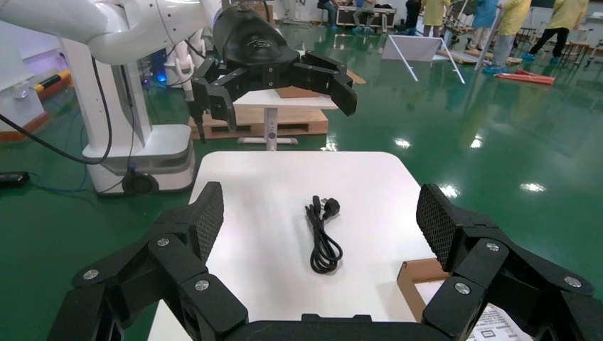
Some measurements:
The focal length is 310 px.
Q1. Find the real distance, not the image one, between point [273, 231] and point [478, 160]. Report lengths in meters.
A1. About 2.233 meters

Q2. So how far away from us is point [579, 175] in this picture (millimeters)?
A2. About 2225 millimeters

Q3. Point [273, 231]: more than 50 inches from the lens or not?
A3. No

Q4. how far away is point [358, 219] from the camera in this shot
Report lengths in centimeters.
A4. About 68.2 centimeters

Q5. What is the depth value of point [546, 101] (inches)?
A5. About 134.5 inches

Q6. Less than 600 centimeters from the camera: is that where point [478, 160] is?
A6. Yes

